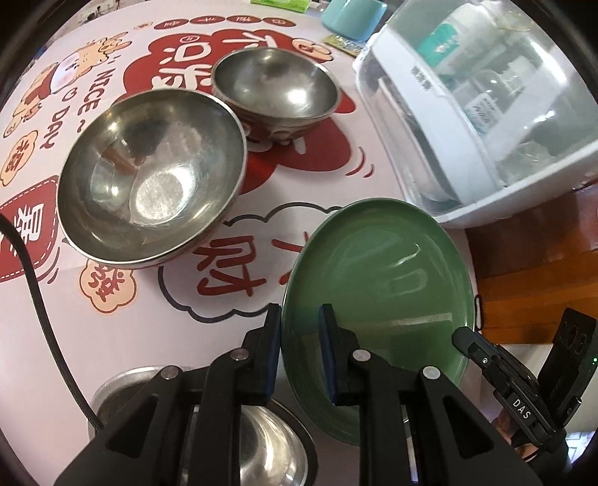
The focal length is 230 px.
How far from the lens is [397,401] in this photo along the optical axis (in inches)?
2.04

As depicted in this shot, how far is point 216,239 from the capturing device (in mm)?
164

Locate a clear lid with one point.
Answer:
(482, 112)

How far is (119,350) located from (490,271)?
0.431 meters

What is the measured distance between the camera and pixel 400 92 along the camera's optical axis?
169 mm

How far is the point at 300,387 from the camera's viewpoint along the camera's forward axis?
4.24 inches

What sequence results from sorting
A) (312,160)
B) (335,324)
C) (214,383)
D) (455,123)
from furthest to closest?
(312,160) > (455,123) > (335,324) > (214,383)

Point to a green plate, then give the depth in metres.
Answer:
(378, 276), 0.148 metres

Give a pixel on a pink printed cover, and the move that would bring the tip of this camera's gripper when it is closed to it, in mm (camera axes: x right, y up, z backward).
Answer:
(232,295), offset (-47, 5, -29)

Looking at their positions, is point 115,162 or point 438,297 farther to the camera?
point 438,297

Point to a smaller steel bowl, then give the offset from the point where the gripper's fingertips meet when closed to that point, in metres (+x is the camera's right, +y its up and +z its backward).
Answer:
[275,84], offset (-0.020, 0.189, -0.037)

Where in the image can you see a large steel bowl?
[150, 180]

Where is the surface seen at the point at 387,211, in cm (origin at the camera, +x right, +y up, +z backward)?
(6.3, 3.0, -15.3)

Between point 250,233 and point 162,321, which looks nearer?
point 162,321

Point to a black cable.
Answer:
(40,310)

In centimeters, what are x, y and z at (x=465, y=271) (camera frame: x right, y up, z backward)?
(14.7, -1.5, -16.2)

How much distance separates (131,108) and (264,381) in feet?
0.561

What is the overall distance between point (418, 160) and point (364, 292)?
15.0 cm

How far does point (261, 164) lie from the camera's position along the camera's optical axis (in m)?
0.188

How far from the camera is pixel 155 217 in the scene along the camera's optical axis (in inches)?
5.23

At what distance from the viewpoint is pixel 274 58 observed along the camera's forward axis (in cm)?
15.6

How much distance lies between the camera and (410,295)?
0.154m

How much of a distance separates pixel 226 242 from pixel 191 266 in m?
0.032
